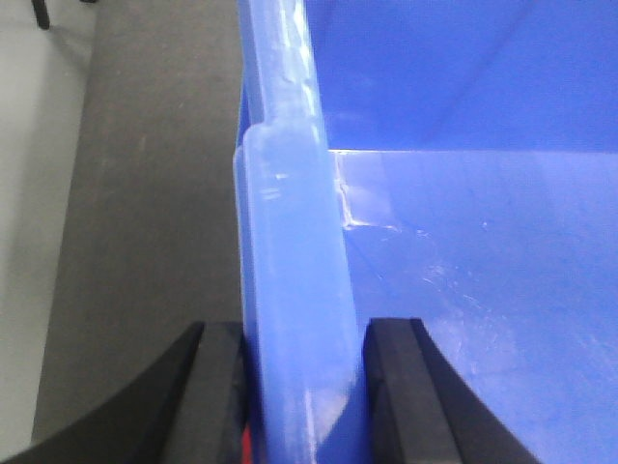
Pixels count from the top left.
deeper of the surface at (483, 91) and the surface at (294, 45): surface at (483, 91)
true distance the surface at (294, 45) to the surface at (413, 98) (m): 0.17
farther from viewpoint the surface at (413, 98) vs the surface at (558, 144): surface at (558, 144)
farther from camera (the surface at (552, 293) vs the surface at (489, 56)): surface at (552, 293)
